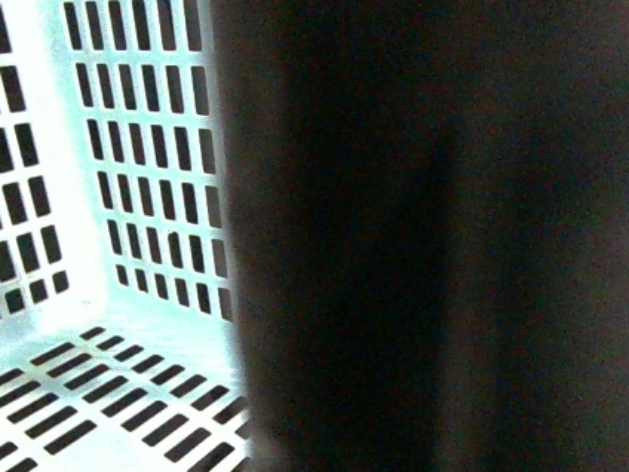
| dark blurred bar in view | yes |
| the surface at x=198, y=244 depth estimate | 306 mm |
| the surface at x=192, y=345 observed depth | 317 mm |
